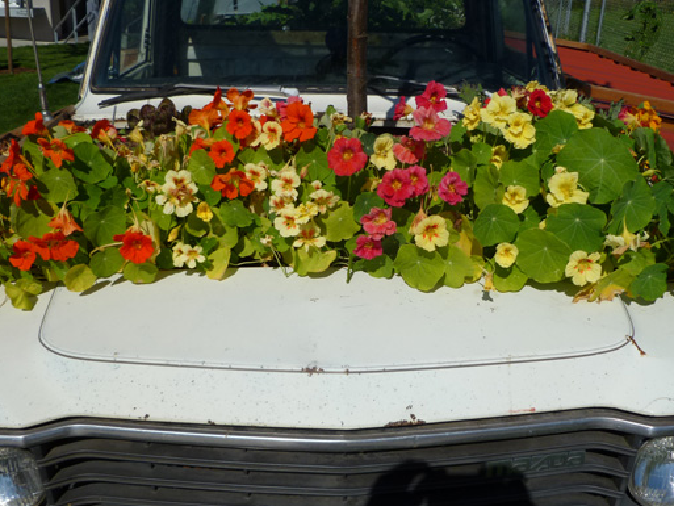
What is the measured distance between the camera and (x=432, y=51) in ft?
10.5

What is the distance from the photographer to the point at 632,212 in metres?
1.93

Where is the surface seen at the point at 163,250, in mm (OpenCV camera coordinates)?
(-495, -8, 2080)

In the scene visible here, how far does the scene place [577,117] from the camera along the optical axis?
7.14 feet

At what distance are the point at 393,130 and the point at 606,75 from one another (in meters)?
3.48

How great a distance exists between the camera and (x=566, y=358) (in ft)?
5.54

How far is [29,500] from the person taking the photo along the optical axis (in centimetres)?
174

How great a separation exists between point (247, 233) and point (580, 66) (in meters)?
4.61

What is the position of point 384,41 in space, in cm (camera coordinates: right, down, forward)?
(21, -94, 319)

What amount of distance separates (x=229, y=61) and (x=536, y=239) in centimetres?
176

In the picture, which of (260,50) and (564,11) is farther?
(564,11)

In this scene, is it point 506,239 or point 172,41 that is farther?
point 172,41

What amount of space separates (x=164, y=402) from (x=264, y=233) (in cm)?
64

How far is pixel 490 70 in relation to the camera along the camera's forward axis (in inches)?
127

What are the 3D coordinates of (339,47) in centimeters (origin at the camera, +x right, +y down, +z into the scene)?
(1, -89, 312)

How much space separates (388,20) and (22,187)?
192 centimetres

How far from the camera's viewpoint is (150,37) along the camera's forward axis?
3.27 m

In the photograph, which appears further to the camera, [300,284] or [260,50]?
[260,50]

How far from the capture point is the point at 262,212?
2.15 m

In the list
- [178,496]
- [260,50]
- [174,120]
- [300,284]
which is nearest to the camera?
[178,496]

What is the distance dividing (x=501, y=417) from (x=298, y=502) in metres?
0.50

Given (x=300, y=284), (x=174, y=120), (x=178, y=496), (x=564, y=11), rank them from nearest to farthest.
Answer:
(x=178, y=496), (x=300, y=284), (x=174, y=120), (x=564, y=11)

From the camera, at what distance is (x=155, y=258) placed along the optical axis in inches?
81.1
